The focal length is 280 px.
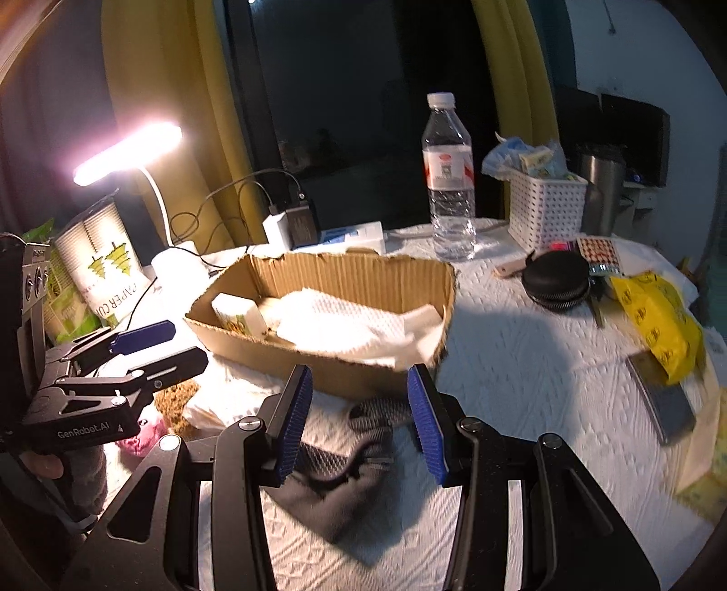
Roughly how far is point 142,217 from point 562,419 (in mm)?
821

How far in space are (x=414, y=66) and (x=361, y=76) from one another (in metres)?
0.182

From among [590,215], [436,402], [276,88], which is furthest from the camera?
[276,88]

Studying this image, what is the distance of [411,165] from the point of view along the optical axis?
83.4cm

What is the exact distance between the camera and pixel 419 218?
0.945 metres

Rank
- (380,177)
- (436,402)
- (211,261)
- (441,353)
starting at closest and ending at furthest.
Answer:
(436,402), (441,353), (211,261), (380,177)

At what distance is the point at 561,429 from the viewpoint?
0.514 ft

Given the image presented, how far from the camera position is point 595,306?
23.6 centimetres

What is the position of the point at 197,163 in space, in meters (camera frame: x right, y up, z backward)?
(-0.360, 0.297, -0.495)

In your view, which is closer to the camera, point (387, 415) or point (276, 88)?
point (387, 415)

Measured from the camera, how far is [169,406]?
0.207 meters

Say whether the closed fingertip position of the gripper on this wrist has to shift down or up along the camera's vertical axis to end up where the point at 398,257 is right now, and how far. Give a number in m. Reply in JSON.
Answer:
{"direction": "up", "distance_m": 0.074}

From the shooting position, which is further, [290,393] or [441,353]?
[441,353]

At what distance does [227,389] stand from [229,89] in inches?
23.13

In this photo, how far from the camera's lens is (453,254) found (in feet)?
1.198

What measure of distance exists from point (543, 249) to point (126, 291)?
2.266 feet

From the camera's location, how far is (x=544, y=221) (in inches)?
12.27

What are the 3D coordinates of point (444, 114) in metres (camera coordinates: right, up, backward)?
(0.100, 0.216, -0.270)

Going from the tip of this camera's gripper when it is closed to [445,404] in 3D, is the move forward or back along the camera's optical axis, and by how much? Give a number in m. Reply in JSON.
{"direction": "back", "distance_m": 0.039}

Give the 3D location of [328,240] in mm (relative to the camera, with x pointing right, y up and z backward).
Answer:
(-49, 89, -431)

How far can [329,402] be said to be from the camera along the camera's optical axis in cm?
22.9

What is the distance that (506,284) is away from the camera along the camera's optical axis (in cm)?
30.9

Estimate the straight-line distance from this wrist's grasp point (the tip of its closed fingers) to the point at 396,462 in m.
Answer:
0.098

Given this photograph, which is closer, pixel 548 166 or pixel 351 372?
pixel 351 372

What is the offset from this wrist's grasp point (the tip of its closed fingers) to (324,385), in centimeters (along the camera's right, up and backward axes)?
(-2.9, -3.4, -8.7)

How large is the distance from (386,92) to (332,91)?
0.168 meters

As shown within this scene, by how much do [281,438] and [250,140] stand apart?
81.3 centimetres
